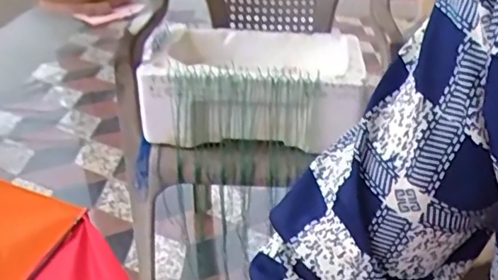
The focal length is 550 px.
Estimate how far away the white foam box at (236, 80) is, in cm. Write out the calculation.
Edge pixels: (137, 84), (364, 94)
Actual size ≈ 43.3 cm
Size in pixels = sqrt((364 - 137)^2 + (94 - 84)^2) = 227 px
Distance from the camera = focal length * actual size / size in pixels = 550 * 43.3 / 227 = 104.9 cm
